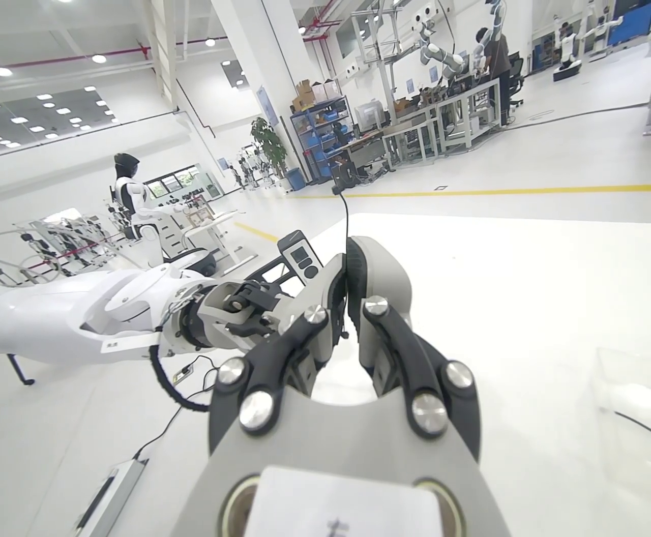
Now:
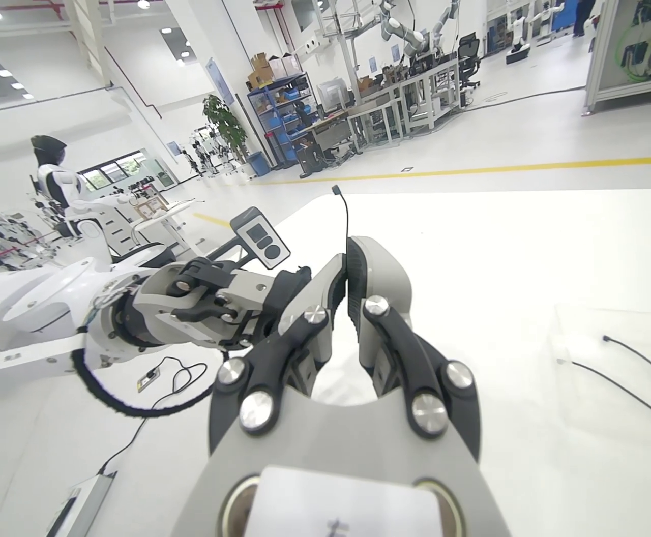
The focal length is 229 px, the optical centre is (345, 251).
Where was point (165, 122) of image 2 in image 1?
[218, 141]
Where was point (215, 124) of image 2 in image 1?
[260, 143]
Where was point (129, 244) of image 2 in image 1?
[179, 248]
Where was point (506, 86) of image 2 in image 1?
[553, 104]
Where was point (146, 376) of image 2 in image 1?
[181, 371]
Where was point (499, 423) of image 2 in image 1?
[531, 468]
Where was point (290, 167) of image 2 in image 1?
[324, 182]
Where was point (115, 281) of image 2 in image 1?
[184, 288]
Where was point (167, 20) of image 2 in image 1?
[228, 54]
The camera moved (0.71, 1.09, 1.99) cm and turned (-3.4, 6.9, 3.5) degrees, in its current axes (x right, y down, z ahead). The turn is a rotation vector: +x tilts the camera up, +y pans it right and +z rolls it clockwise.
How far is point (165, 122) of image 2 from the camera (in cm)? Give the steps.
In image 1: (218, 141)
Lens distortion: small
Corrected for the turn = (218, 141) rotated by (3.4, -6.9, -3.5) degrees = (166, 124)
Disparity in y = 124 - 122 = 2 px, too small to triangulate
Estimated depth ~ 541.9 cm
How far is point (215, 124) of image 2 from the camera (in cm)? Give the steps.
In image 1: (260, 143)
Lens distortion: small
Corrected for the turn = (260, 143) rotated by (3.4, -6.9, -3.5) degrees = (216, 126)
Disparity in y = 126 - 124 = 2 px, too small to triangulate
Estimated depth ~ 488.0 cm
